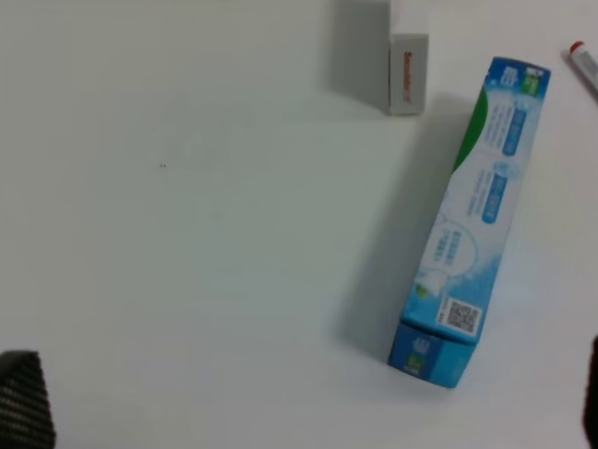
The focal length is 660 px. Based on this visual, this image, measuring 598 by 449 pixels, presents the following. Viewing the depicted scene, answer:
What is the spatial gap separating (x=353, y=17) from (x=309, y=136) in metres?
0.154

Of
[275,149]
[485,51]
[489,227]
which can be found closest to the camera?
[489,227]

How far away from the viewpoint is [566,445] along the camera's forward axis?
1.185ft

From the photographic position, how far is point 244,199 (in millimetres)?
457

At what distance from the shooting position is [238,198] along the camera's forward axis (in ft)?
1.500

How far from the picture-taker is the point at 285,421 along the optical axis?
1.188 feet

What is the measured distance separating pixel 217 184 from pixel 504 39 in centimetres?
29.1

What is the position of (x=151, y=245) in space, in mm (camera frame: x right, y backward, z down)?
(-96, -430, 14)

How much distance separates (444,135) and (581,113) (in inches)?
4.41

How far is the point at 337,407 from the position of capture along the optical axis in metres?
0.368

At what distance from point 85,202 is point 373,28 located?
29.2cm

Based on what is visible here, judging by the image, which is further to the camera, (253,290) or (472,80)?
(472,80)

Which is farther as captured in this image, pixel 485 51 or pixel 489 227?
pixel 485 51

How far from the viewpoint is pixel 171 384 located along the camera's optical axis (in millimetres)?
373

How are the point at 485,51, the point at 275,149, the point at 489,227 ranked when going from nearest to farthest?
the point at 489,227
the point at 275,149
the point at 485,51

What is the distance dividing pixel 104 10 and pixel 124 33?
39 mm

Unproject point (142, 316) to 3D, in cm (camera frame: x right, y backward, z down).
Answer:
(-9.4, -39.8, 5.5)

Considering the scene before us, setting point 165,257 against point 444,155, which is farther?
point 444,155

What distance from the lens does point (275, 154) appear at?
0.485 m

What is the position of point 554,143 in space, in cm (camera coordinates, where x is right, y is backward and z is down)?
(19.1, -50.3, -6.1)

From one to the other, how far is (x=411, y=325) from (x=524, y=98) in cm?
19.9

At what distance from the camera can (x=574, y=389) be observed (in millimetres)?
381

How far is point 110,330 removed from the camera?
0.392m
